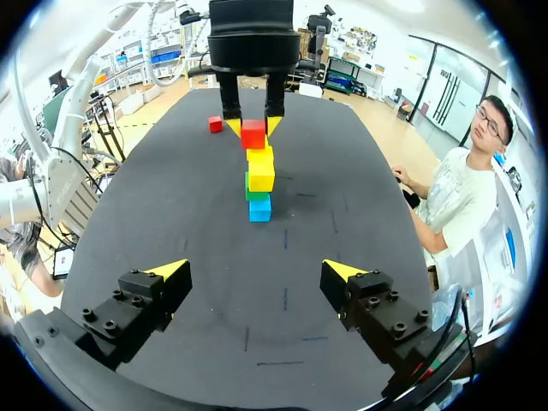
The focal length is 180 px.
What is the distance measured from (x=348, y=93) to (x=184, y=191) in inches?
150.89

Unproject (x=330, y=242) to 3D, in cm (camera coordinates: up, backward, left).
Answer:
(-6.6, -25.8, -10.4)

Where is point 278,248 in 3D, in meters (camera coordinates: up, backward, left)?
(-0.070, -0.249, -0.023)

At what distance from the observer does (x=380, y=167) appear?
1.263 feet

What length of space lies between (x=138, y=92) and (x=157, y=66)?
1.375 metres

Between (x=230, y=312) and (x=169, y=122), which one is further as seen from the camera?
(x=169, y=122)

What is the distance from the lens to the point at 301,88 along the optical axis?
6.714 ft

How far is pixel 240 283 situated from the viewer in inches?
8.44

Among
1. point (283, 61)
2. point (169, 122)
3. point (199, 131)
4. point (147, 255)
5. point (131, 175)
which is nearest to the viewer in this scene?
point (283, 61)

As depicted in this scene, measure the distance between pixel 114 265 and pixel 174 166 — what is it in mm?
227

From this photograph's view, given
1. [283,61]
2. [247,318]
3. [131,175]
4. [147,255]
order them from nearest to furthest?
1. [283,61]
2. [247,318]
3. [147,255]
4. [131,175]

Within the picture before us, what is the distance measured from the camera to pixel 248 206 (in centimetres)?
28.7

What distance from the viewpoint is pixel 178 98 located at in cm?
220.3

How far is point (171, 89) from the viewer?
2491mm

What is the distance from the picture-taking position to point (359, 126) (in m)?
0.510

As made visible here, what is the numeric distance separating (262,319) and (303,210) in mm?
180

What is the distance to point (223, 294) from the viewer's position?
20.4 centimetres

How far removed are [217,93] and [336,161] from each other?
0.503 metres

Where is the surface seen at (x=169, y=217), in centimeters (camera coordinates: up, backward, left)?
(-3.0, -26.5, 15.1)

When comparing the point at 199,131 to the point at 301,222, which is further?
the point at 199,131

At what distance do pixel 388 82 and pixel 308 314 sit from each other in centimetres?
465.2

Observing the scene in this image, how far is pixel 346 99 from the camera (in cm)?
265.8

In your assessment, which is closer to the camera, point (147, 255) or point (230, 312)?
point (230, 312)
